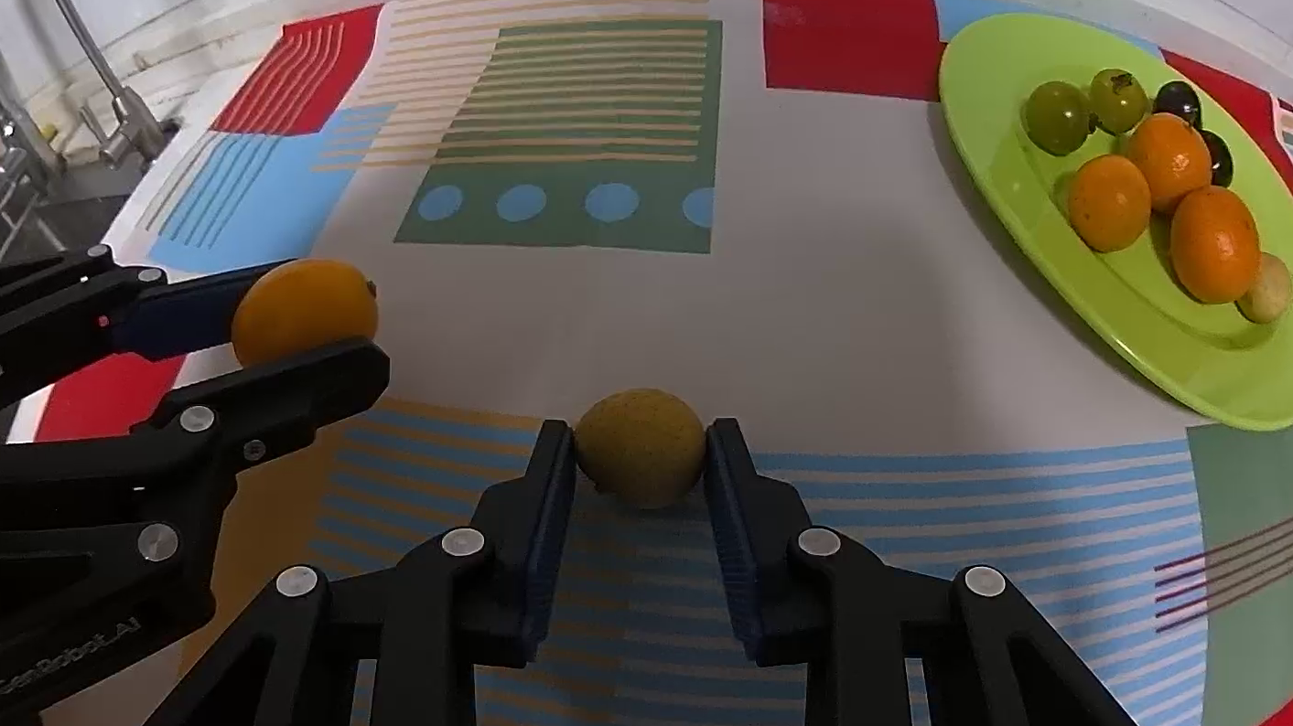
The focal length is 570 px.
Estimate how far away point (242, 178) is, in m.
0.215
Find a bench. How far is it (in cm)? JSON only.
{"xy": [814, 314], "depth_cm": 14.6}
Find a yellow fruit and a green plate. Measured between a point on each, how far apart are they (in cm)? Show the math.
Yellow fruit: pixel (641, 447), depth ≈ 10.8 cm
Green plate: pixel (997, 86), depth ≈ 17.6 cm
Difference across the image ≈ 17.5 cm
Depth difference = 17.6 − 10.8 = 6.8 cm
Straight-line distance = √(difference across the image² + depth difference²) = √(17.5² + 6.8²) = 18.8 cm
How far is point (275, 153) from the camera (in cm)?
22.3
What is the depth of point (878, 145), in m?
0.181
